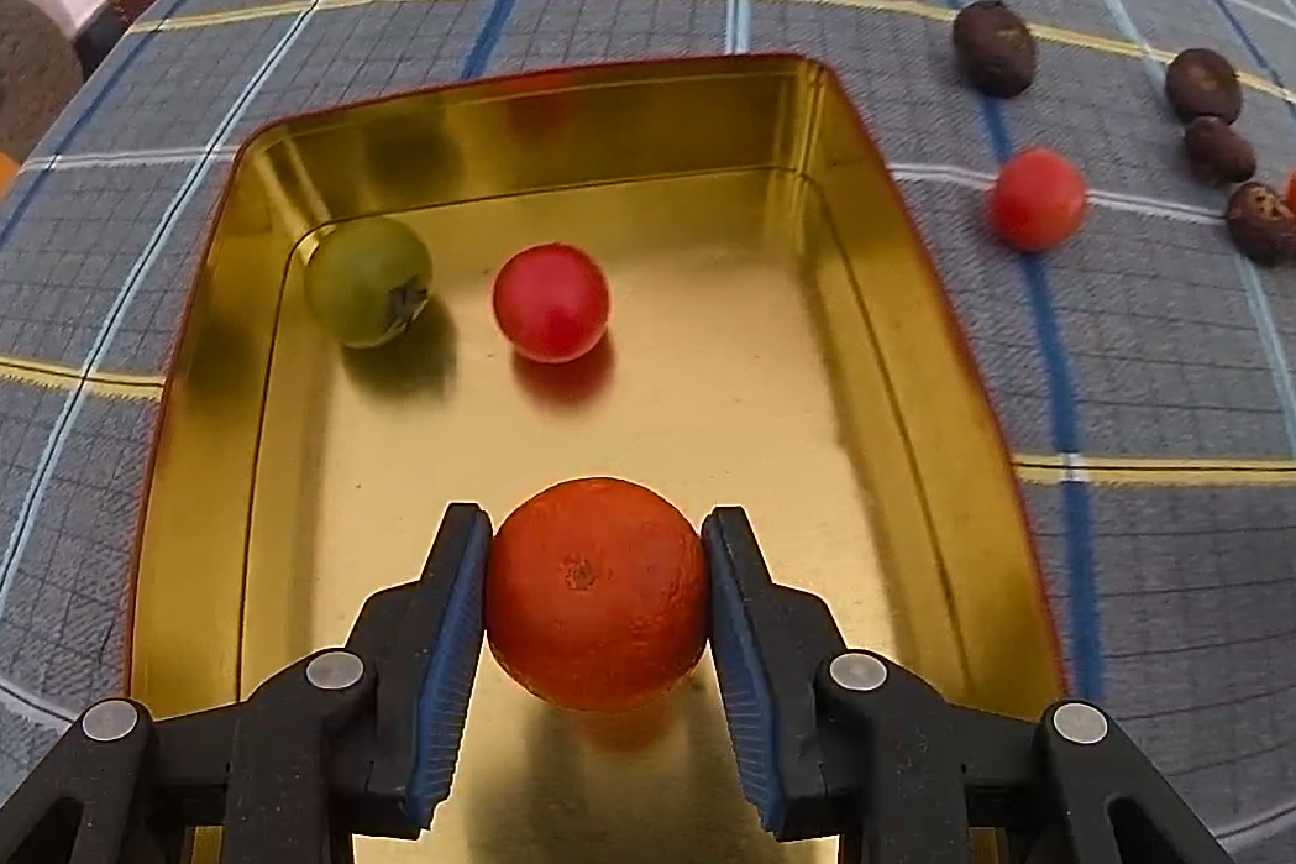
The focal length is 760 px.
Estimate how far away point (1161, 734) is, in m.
0.131
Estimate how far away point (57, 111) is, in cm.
120.7
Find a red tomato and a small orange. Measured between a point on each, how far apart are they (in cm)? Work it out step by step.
Red tomato: at (550, 297), depth ≈ 19.0 cm
Small orange: at (598, 603), depth ≈ 10.2 cm
Difference across the image ≈ 4.8 cm
Depth difference = 19.0 − 10.2 = 8.8 cm
Total distance = √(difference across the image² + depth difference²) = √(4.8² + 8.8²) = 10.0 cm
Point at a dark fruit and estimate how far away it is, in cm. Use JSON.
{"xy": [996, 51], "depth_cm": 24.7}
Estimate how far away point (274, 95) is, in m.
0.294
